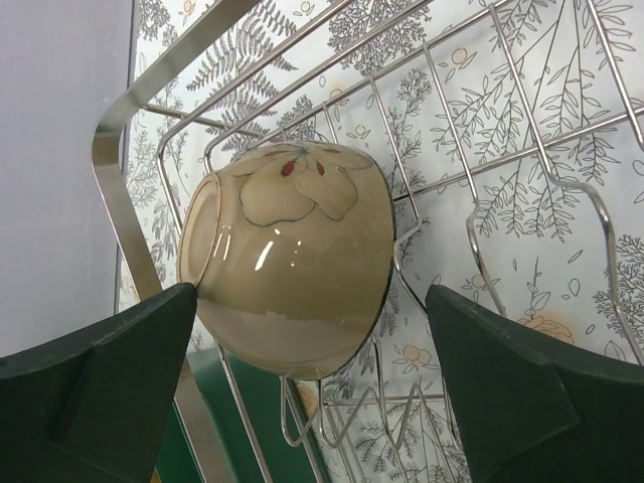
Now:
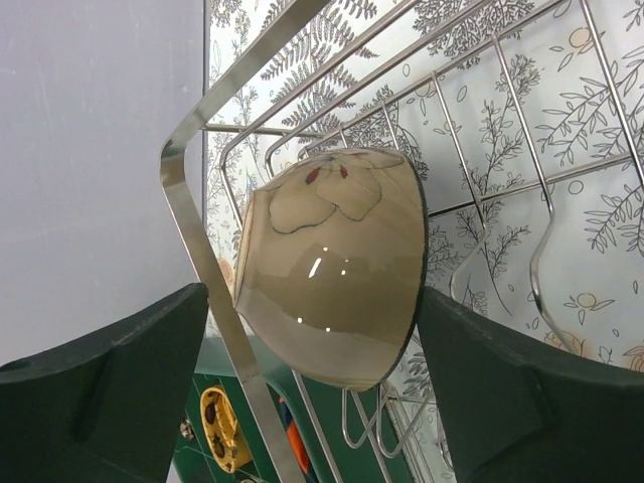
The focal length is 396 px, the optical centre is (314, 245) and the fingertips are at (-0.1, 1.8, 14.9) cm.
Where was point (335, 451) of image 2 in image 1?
[264, 453]
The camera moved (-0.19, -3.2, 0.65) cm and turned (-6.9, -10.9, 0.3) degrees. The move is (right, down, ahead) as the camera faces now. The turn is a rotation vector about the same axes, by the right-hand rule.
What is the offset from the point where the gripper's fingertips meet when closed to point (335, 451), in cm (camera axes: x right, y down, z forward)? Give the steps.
Match in image 1: (264, 453)
Lens distortion: small
Without the rotation = (264, 453) rotated by (6.9, 10.9, -0.3) degrees = (341, 395)
Parallax in y = 395 - 451 = -56 px
Pixels from centre = 395 - 245 = 150 px
Depth = (focal length × move down - pixels from centre × move ahead) / parallax = (396 × (-3.2) - 150 × 0.65) / (-56) = (-1267.2 - 97.5) / (-56) = -1364.7 / (-56) = 24.4 cm
Right of the camera ≈ 1.3 cm
Down from the camera ≈ 12.8 cm
Offset = (right, down, depth) - fingertips = (1.3, 12.8, 24.4) - (-0.1, 1.8, 14.9) = (1.4, 11.0, 9.5) cm
Is that point where the fingertips would close? no
